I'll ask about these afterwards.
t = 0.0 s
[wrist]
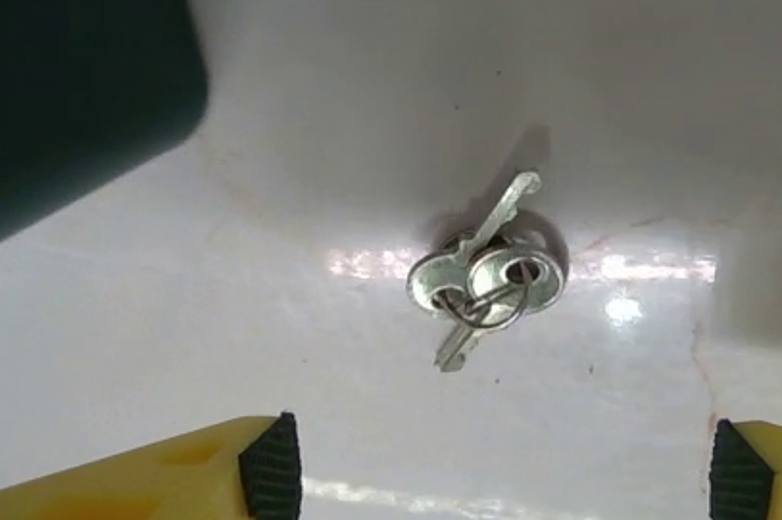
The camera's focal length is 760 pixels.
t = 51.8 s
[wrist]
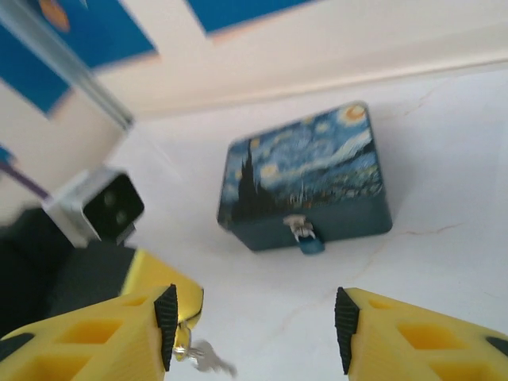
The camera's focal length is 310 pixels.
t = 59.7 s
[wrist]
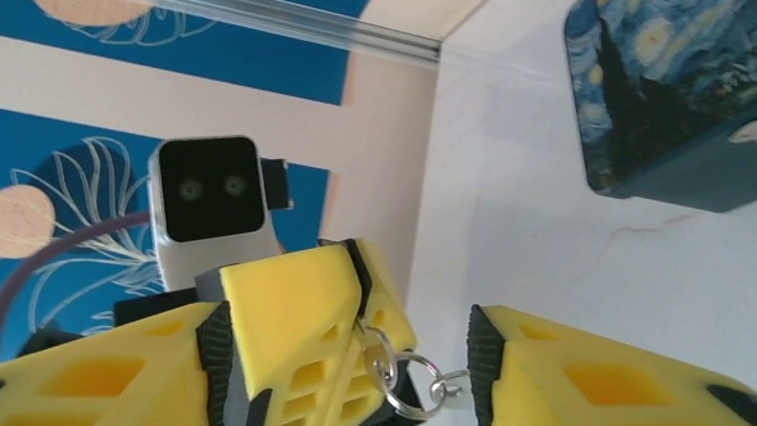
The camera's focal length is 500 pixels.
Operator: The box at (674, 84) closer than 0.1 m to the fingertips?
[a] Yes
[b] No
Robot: b
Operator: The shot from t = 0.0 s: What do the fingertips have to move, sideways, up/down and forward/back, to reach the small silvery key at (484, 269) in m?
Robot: Left by 0.003 m, up by 0.012 m and forward by 0.025 m
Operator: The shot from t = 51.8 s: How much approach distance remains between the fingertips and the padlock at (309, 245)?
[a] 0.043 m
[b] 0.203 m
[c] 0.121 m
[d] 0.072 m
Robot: b
